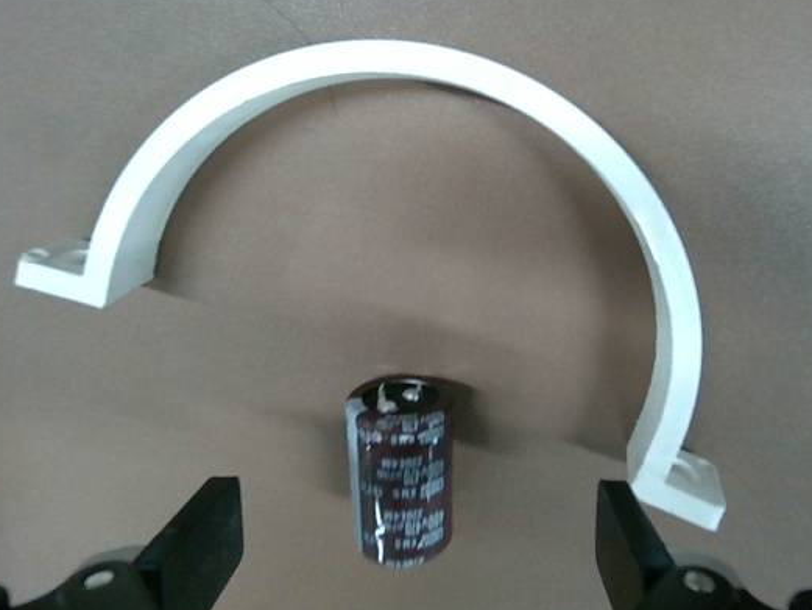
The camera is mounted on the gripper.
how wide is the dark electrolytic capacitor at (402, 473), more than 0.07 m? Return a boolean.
False
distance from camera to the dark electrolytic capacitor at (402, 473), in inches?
6.3 in
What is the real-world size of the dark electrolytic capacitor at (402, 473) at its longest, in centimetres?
5.3 cm
